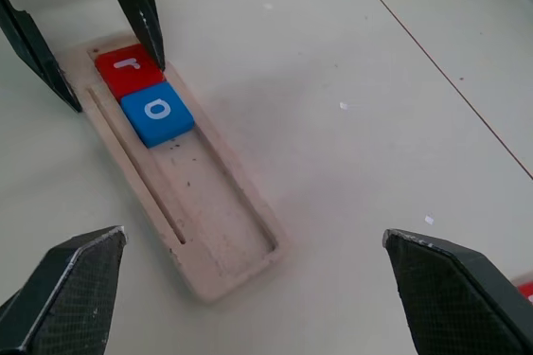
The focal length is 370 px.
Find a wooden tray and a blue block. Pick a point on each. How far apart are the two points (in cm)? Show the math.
Wooden tray: pixel (222, 234), depth ~ 19.2 cm
Blue block: pixel (157, 113), depth ~ 20.5 cm
Gap across the image ~ 7.5 cm
Depth gap = 20.5 - 19.2 = 1.3 cm
Distance = sqrt(gap across the image**2 + depth gap**2) = sqrt(7.5**2 + 1.3**2) = 7.6 cm
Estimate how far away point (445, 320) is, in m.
0.074
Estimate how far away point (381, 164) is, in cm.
22.6
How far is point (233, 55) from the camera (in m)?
0.236
